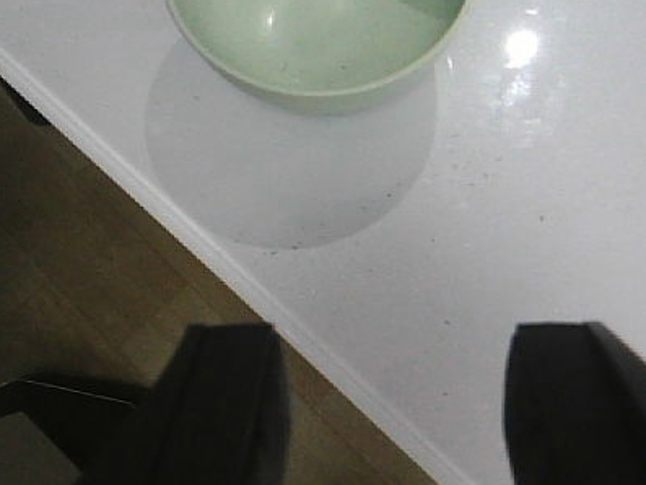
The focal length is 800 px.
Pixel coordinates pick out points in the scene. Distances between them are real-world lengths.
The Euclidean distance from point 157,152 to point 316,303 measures 11 centimetres.
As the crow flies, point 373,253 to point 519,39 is 14 centimetres.
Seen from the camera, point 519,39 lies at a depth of 40 centimetres.
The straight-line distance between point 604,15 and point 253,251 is 22 centimetres.
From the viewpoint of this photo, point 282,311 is 36 centimetres away.
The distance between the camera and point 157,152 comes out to 38 centimetres.
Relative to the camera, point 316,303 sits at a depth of 36 centimetres.
